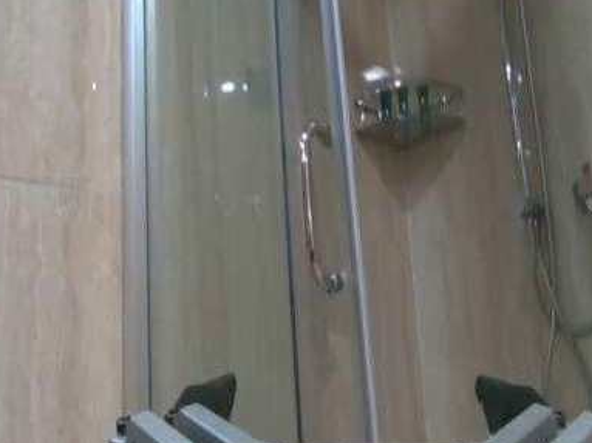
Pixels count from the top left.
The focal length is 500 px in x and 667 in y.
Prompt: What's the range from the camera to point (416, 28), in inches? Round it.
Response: I'd say 60 in.

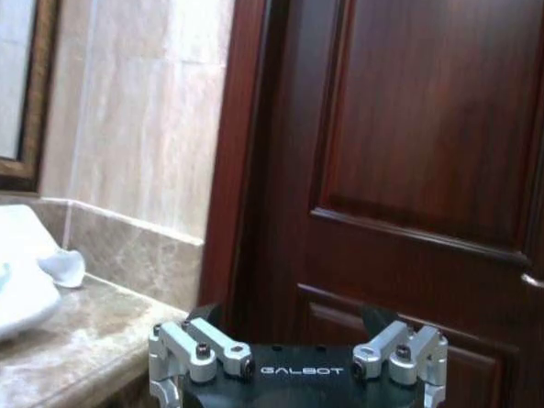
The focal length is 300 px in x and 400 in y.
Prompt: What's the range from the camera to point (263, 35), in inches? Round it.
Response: I'd say 24 in.

